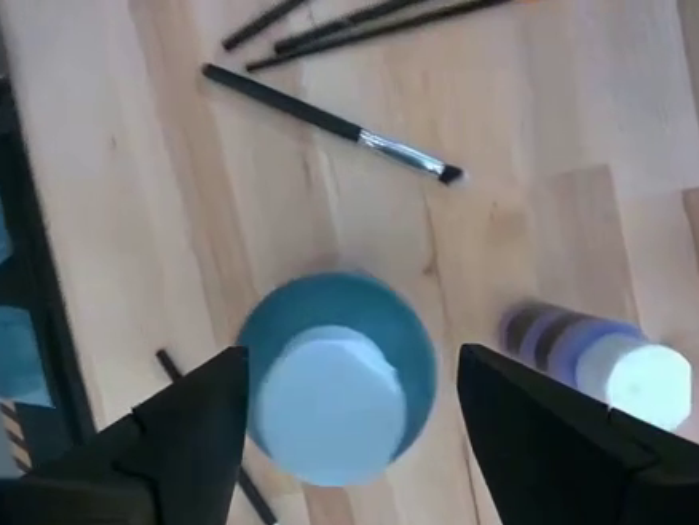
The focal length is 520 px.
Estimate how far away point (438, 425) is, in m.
0.256
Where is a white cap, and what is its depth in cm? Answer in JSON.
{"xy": [632, 374], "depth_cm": 15.3}
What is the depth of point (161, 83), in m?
0.252
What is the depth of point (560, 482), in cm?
7.2
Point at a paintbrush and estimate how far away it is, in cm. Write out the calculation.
Pixel: (243, 85)
Endpoints: (202, 67), (459, 178)
Size in pixels = sqrt((459 - 202)^2 + (178 - 67)^2) = 280 px
Actual size ≈ 13.3 cm
Distance from the camera = focal length * actual size / size in pixels = 520 * 13.3 / 280 = 24.7 cm
